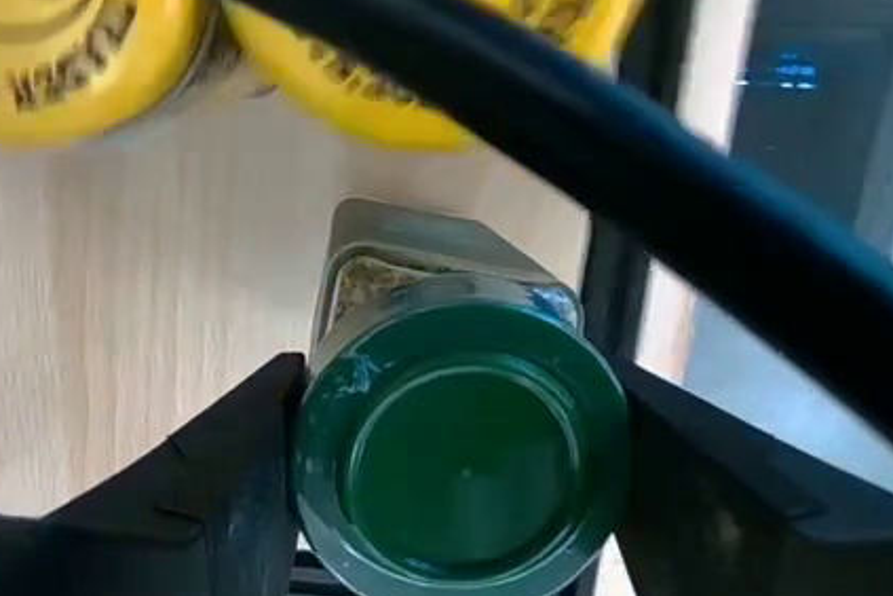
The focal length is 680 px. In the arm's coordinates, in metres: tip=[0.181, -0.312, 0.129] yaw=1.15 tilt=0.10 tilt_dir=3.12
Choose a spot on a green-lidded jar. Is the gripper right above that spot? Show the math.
Green-lidded jar: at (459, 455)
Where the gripper would land: (451, 383)
Offset right in the image ≈ 0.000 m
Offset up in the image ≈ 0.001 m
Image right, in the arm's axes = (cos(yaw), sin(yaw)) = (cos(1.15), sin(1.15)) = (0.408, 0.913)
Image up, in the arm's axes = (-sin(yaw), cos(yaw)) = (-0.913, 0.408)
Move = offset right · image right + offset up · image up = 0.000 · (0.408, 0.913) + 0.001 · (-0.913, 0.408) = (-0.001, 0.000) m
New position = tip + move = (0.181, -0.312) + (-0.001, 0.000) = (0.180, -0.312) m
Length of the move = √((-0.001)² + 0.000²) = 0.001 m
Lined up (within 0.02 m)? 0.001 < 0.02, so yes
